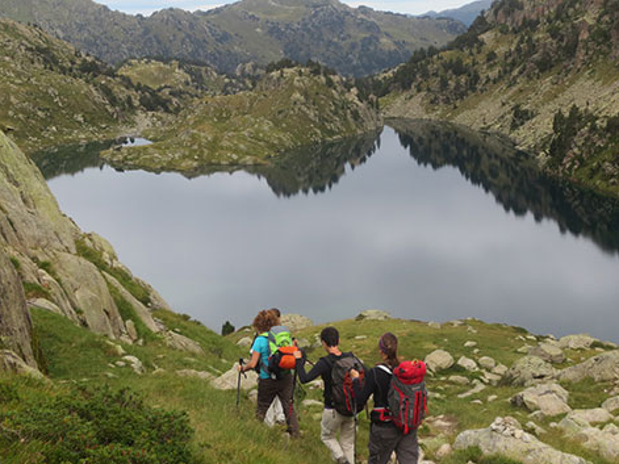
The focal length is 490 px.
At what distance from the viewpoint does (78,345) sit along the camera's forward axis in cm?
2278

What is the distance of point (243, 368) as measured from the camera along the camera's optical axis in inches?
585

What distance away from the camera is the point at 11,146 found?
125 ft

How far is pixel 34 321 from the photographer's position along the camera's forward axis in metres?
23.0

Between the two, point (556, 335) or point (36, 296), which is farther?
point (556, 335)

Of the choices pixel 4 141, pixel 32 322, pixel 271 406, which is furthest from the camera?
pixel 4 141

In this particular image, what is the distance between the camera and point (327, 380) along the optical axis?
42.7 feet

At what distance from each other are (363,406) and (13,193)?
29152 mm

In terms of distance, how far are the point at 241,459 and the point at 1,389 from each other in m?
5.65

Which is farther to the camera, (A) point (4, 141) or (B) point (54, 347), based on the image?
(A) point (4, 141)

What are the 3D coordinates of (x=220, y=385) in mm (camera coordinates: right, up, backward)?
(-3711, -6533, -21369)

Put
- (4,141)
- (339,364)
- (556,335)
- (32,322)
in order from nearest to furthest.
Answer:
(339,364), (32,322), (4,141), (556,335)

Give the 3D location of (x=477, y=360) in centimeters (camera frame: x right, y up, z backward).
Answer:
(1399, -1067, -3927)

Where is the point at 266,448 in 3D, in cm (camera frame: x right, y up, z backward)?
(-107, -560, -1289)

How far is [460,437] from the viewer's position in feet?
61.1

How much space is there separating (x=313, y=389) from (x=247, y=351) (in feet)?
38.2

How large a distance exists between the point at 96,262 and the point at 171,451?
32.2 meters

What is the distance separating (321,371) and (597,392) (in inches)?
995

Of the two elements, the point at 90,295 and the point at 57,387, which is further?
the point at 90,295

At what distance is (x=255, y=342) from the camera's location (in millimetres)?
14362

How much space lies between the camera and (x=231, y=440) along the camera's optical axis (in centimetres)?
1295

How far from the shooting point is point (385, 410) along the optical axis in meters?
11.5

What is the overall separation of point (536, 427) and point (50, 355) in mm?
21085
